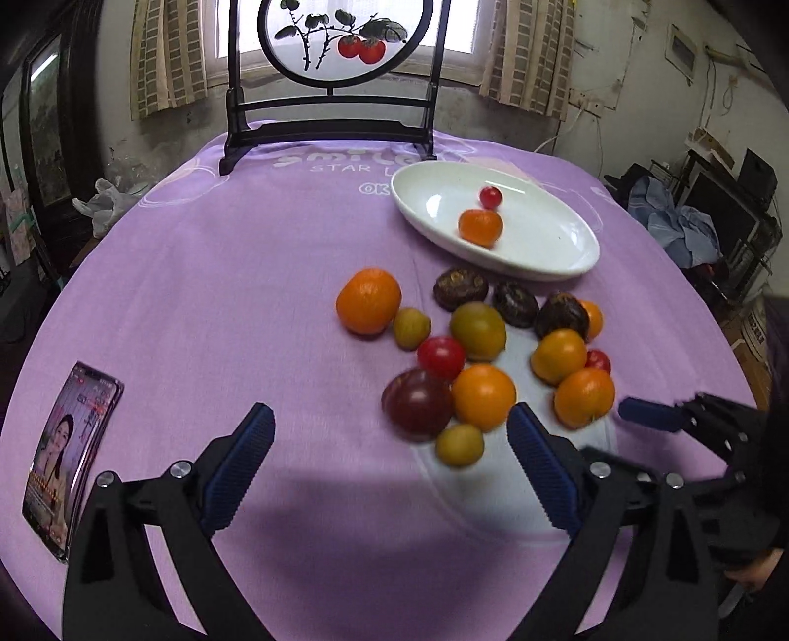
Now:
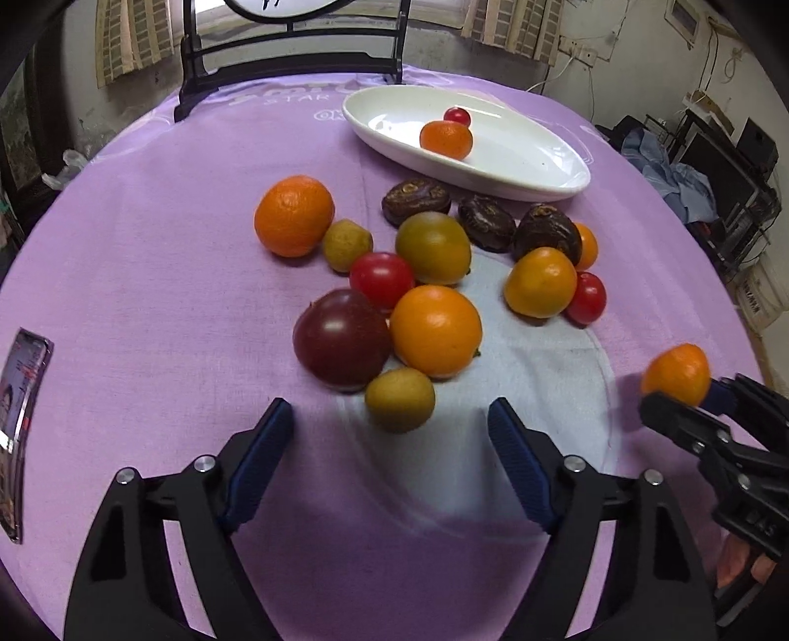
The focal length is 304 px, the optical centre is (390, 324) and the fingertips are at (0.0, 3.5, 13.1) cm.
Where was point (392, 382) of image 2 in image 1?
[456, 435]
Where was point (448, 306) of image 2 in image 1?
[494, 381]
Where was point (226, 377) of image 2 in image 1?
[320, 431]
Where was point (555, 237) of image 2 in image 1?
[568, 320]
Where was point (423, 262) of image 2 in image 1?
[472, 344]
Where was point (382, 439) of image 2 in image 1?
[446, 475]
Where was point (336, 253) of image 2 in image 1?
[405, 336]
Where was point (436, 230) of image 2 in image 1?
[481, 319]
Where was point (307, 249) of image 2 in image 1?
[380, 329]
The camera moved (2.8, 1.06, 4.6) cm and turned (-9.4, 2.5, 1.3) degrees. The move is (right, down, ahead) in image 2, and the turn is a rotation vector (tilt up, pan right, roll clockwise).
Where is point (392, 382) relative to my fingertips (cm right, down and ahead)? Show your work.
Match in image 1: (456, 435)
Lens distortion: too large to triangulate
Estimated depth ≈ 10.7 cm
Right of the camera = (x - centre x) * depth / focal length = (392 - 390) * 10.7 / 304 = 0.1 cm
Down from the camera = (y - centre y) * depth / focal length = (382 - 324) * 10.7 / 304 = 2.0 cm
From the fingertips = (right, down, depth) - fingertips = (0.1, 2.0, 10.7) - (0.0, 3.5, 13.1) = (0.1, -1.5, -2.4) cm
Is that point where the fingertips would close? no
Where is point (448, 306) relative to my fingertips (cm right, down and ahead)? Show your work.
Match in image 1: (494, 381)
Lens distortion: too large to triangulate
Estimated depth ≈ 11.6 cm
Right of the camera = (x - centre x) * depth / focal length = (448 - 390) * 11.6 / 304 = 2.2 cm
Down from the camera = (y - centre y) * depth / focal length = (306 - 324) * 11.6 / 304 = -0.7 cm
From the fingertips = (right, down, depth) - fingertips = (2.2, -0.7, 11.6) - (0.0, 3.5, 13.1) = (2.2, -4.2, -1.5) cm
Is that point where the fingertips would close? no
